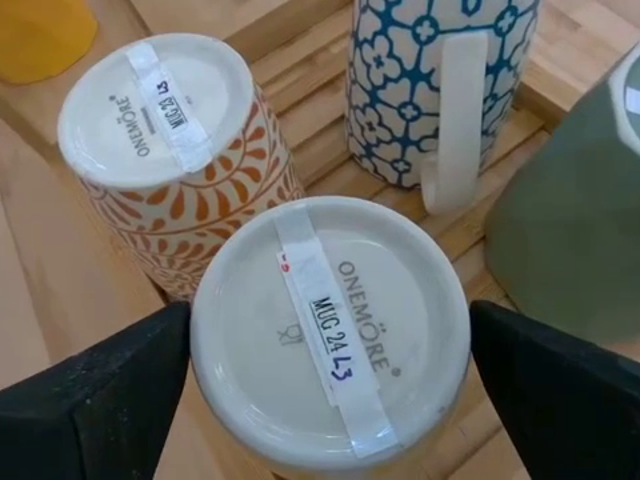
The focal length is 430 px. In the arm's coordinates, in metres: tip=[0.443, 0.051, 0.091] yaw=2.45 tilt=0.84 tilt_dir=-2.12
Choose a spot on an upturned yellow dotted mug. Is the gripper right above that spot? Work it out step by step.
Upturned yellow dotted mug: at (330, 327)
Spot straight below the gripper: (336, 315)
Offset right in the picture ≈ -0.001 m
Offset up in the picture ≈ -0.006 m
Picture right, in the arm's axes = (cos(yaw), sin(yaw)) = (cos(2.45), sin(2.45)) = (-0.770, 0.638)
Picture up, in the arm's axes = (-sin(yaw), cos(yaw)) = (-0.638, -0.770)
Move = offset right × picture right + offset up × picture up = -0.001 × (-0.770, 0.638) + (-0.006) × (-0.638, -0.770) = (0.005, 0.004) m
Goal = tip + move = (0.443, 0.051) + (0.005, 0.004) = (0.448, 0.055) m
Length of the move = √(0.005² + 0.004²) = 0.006 m
Lined up (within 0.02 m)? 0.006 < 0.02, so yes
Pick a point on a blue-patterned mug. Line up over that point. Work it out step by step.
Blue-patterned mug: at (438, 67)
Spot straight below the gripper: (336, 315)
Offset right in the picture ≈ 0.042 m
Offset up in the picture ≈ 0.103 m
Picture right, in the arm's axes = (cos(yaw), sin(yaw)) = (cos(2.45), sin(2.45)) = (-0.770, 0.638)
Picture up, in the arm's axes = (-sin(yaw), cos(yaw)) = (-0.638, -0.770)
Move = offset right × picture right + offset up × picture up = 0.042 × (-0.770, 0.638) + 0.103 × (-0.638, -0.770) = (-0.098, -0.053) m
Goal = tip + move = (0.443, 0.051) + (-0.098, -0.053) = (0.345, -0.002) m
Length of the move = √((-0.098)² + (-0.053)²) = 0.111 m
Lined up to begin with (within 0.02 m)? 0.111 ≥ 0.02, so no
